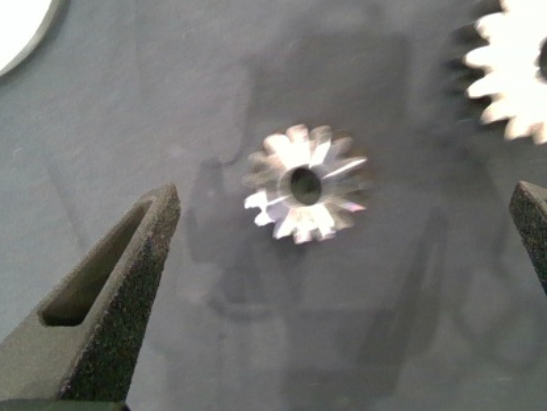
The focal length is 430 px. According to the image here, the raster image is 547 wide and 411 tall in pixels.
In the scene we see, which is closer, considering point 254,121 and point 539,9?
point 539,9

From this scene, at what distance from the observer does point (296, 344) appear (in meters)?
0.198

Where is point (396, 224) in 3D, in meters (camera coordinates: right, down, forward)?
(0.051, 0.008, 0.173)

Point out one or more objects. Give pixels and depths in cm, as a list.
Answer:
- larger gear (517,59): 12.1 cm

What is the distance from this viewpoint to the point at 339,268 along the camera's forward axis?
0.600ft

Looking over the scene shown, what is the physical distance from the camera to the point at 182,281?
19.6cm

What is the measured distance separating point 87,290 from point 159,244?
0.078 feet

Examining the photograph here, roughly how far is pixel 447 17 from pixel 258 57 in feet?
0.227

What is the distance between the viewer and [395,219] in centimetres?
17.2

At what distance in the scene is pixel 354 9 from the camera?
15.1cm

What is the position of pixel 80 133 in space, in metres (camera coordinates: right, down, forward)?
(-0.078, -0.029, 0.180)

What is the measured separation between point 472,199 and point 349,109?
0.061m

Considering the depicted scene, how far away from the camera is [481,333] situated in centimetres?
18.3

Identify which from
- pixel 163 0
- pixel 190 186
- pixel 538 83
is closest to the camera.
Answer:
pixel 538 83

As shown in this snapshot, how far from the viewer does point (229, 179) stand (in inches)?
6.97

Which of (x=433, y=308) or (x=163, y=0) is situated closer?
(x=163, y=0)

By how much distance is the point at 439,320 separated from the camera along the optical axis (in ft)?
0.605

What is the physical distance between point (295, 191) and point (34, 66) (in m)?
0.113
